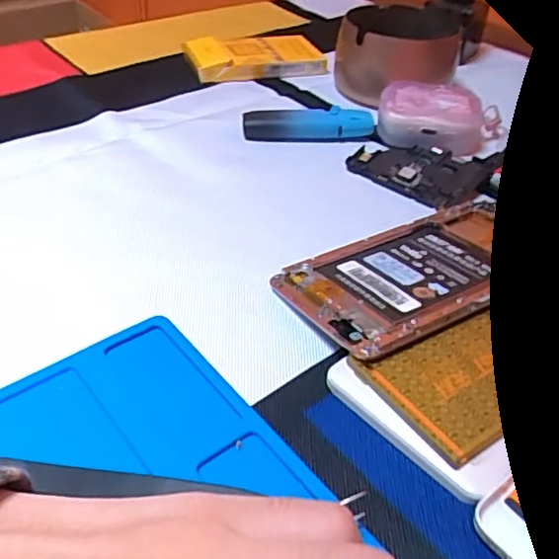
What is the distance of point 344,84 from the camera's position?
45.2cm

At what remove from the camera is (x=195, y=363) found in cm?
22.9

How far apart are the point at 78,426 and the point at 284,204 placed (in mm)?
193

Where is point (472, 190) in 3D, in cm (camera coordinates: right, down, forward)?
(10.9, -5.0, 33.6)

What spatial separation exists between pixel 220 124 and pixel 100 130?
76 millimetres

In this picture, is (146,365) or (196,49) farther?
(196,49)

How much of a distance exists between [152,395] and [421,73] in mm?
314

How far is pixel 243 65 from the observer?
0.451m

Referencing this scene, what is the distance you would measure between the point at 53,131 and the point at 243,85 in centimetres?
14.5

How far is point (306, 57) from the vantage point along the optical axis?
1.496 feet

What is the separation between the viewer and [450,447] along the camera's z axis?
0.198 meters

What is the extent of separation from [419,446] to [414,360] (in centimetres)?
3.5

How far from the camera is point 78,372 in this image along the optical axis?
22.5 centimetres

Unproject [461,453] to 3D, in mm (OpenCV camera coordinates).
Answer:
(60, 58, 197)

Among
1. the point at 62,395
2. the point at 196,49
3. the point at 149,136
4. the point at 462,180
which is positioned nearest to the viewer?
the point at 62,395

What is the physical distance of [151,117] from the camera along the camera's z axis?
397mm

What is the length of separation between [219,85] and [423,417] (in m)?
0.319

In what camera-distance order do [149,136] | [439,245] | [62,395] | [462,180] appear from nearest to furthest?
[62,395], [439,245], [462,180], [149,136]

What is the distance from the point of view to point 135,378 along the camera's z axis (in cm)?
22.5

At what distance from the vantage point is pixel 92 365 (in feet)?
0.744

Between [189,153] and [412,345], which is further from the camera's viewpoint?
[189,153]

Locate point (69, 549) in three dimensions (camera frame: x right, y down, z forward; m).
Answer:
(-0.045, 0.058, 0.129)
